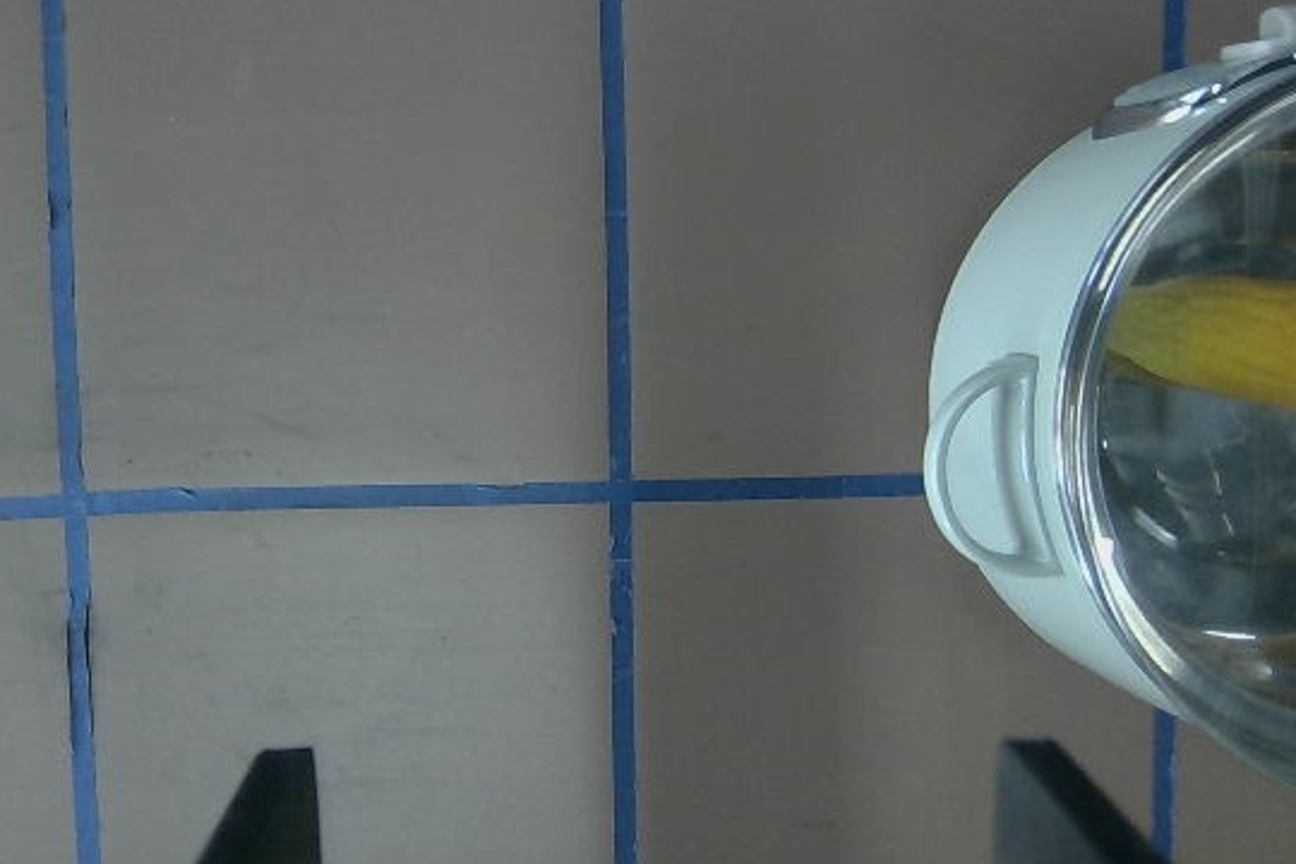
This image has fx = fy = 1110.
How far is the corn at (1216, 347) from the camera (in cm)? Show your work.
Real size ≈ 4.1 cm
Edges: (1213, 392), (1221, 277)
Apparent size = √((1221 − 1213)² + (392 − 277)²) = 115 px
Depth = focal length × real size ÷ apparent size = 1110 × 4.1 ÷ 115 = 39.6 cm
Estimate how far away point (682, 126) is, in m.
0.476
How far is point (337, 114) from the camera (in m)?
0.475
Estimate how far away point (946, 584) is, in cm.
48.6
